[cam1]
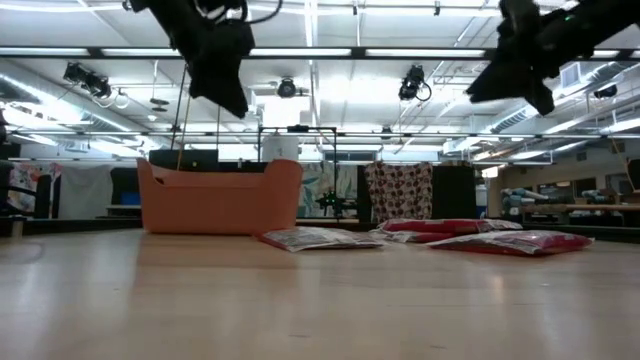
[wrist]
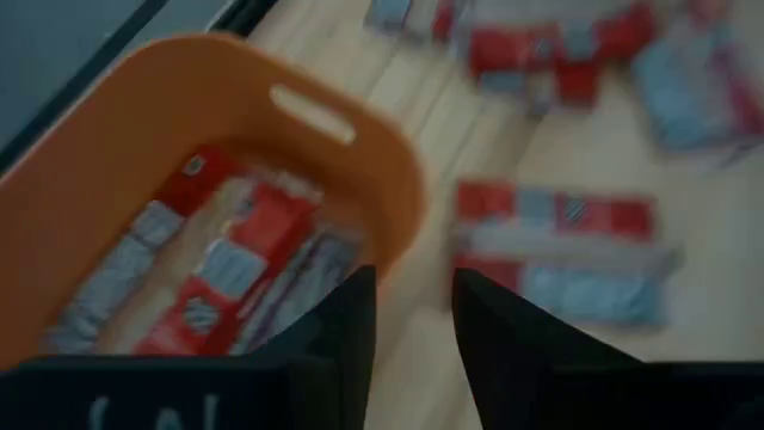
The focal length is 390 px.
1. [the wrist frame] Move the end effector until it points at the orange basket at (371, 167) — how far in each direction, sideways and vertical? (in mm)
left by 19 millimeters; up by 4 millimeters
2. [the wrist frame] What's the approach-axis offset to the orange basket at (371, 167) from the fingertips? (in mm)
around 138 millimeters
